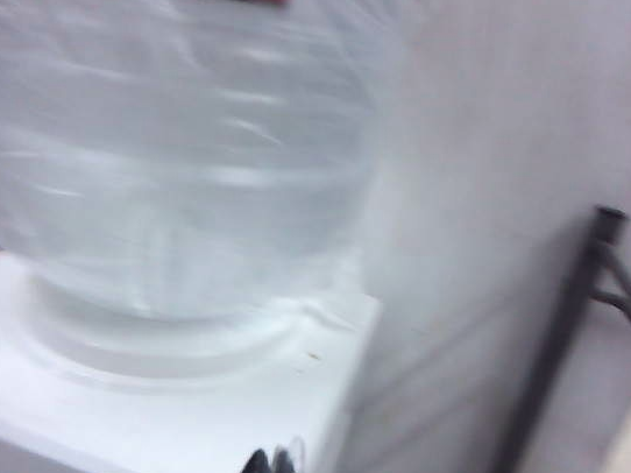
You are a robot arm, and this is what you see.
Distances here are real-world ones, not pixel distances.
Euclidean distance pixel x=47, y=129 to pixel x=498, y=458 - 18.3 inches
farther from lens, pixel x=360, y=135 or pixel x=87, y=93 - pixel x=360, y=135
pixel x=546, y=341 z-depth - 18.0 inches
